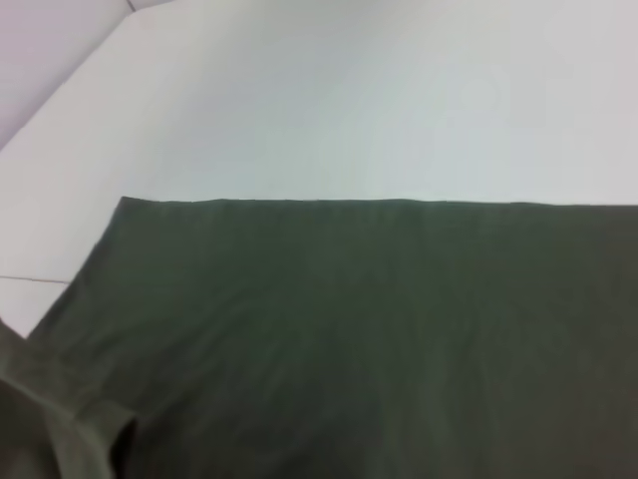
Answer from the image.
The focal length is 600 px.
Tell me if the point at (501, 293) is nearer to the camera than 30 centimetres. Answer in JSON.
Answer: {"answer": false}
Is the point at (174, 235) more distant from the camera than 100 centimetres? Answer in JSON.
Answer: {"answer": false}
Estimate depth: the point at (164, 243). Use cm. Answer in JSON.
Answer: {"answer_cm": 58.6}
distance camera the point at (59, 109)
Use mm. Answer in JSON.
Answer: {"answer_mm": 970}
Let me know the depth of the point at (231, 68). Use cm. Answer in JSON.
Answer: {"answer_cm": 82.8}
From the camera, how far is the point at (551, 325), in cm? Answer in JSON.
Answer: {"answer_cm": 37.7}
